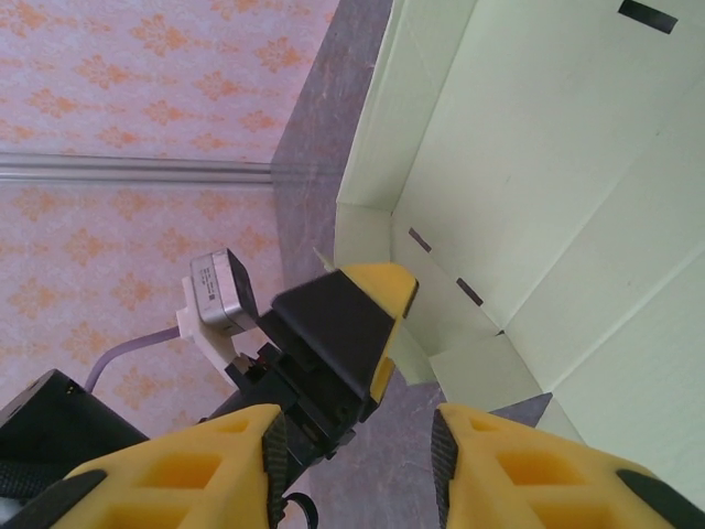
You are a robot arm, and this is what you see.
Give me the depth of the spot at (650, 399). 0.160 m
Tell me the distance from the viewpoint to the spot at (242, 474). 0.064 m
Going by depth from the camera, is the spot at (208, 346) the nearer one relative to the spot at (313, 455)? No
Please give distance of the spot at (242, 474) from the spot at (208, 346). 0.154 m
which is nearer, the spot at (56, 159) or the spot at (614, 111) The spot at (614, 111)
